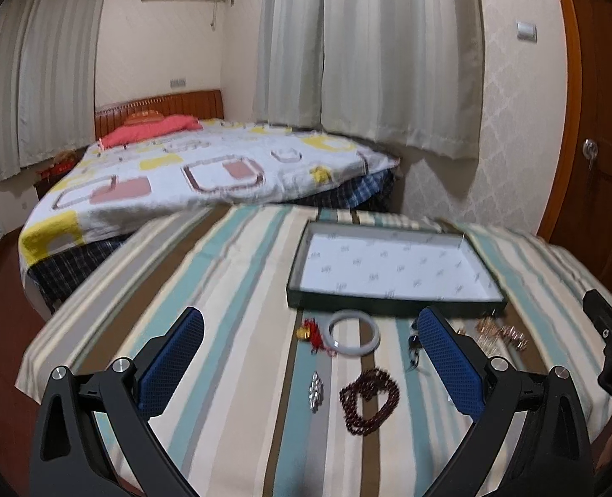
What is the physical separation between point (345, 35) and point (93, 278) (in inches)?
54.61

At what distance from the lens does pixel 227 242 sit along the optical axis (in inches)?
18.87

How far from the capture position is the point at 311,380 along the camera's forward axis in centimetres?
25.0

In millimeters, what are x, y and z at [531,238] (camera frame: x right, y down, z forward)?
(656, -20, 542)

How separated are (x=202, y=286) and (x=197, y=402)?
0.626ft

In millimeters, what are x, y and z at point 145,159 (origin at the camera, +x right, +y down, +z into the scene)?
(-700, -378, 919)

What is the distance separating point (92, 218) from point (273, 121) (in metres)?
1.39

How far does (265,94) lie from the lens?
159.7 cm

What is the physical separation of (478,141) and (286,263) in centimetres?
92.0

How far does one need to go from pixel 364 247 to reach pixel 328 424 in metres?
0.34

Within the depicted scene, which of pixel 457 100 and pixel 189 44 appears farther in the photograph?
pixel 189 44

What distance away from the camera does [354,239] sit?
1.662ft

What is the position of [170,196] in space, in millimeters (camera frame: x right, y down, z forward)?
(-371, -139, 630)

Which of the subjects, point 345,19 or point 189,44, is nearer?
point 345,19

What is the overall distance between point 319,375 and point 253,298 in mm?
150

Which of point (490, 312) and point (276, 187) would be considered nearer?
point (490, 312)

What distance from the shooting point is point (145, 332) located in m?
0.28

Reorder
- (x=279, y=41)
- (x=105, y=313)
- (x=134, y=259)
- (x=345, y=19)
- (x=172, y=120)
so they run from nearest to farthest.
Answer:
(x=105, y=313) < (x=134, y=259) < (x=345, y=19) < (x=279, y=41) < (x=172, y=120)

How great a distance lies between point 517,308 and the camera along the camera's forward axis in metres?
0.32

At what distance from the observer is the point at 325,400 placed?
0.750ft

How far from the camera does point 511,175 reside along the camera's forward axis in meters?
0.74

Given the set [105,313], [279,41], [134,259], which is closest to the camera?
[105,313]

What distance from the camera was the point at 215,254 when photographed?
445 mm
